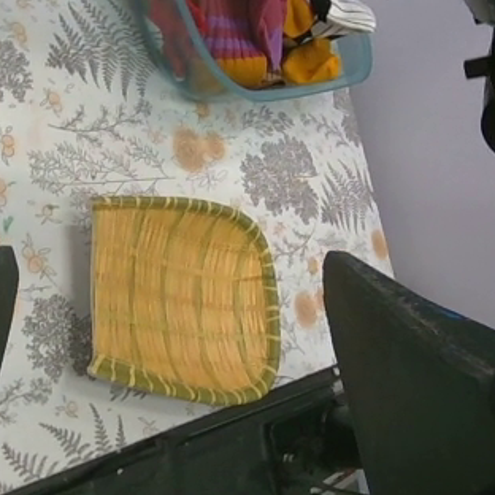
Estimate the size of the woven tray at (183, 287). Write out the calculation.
Physical size ≈ 15.9 cm
Edge pixels: (183, 399), (189, 199)
Apparent size = sqrt((189 - 183)^2 + (399 - 199)^2) = 200 px
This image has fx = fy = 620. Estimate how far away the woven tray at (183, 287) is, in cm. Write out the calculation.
Depth = focal length * physical size / apparent size = 620 * 15.9 / 200 = 49.3 cm
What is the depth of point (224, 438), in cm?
52.8
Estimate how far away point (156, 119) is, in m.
0.57
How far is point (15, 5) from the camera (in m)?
0.49
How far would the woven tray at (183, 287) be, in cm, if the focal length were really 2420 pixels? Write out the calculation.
Depth = focal length * physical size / apparent size = 2420 * 15.9 / 200 = 192.4 cm
